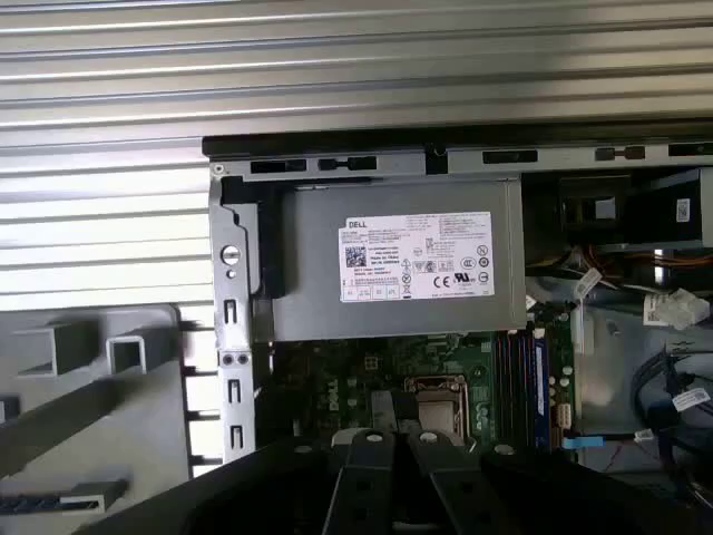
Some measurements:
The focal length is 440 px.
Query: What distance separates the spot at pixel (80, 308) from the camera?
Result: 38.0cm
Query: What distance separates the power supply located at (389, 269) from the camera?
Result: 22.4cm
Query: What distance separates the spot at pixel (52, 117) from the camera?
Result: 37.5cm
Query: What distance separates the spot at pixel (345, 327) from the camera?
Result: 22.4cm
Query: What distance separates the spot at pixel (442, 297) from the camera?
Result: 22.4cm
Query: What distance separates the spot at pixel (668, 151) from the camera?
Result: 21.5cm
